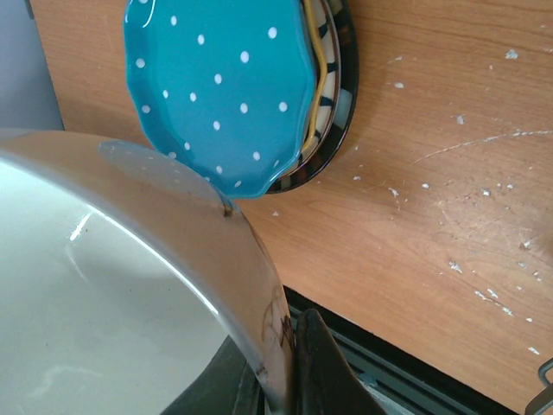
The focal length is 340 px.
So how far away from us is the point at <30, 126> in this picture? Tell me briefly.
About 58.4cm from the camera.
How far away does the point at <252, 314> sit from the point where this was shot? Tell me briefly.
About 6.2cm from the camera.
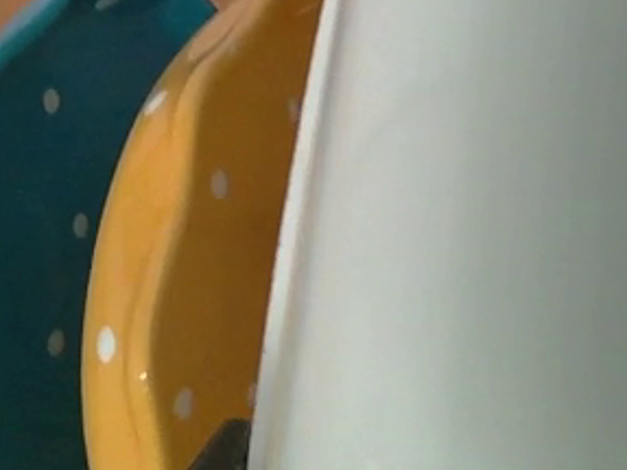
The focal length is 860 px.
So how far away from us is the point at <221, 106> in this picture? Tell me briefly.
About 17.2cm from the camera.
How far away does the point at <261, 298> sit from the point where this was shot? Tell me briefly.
About 17.2cm from the camera.
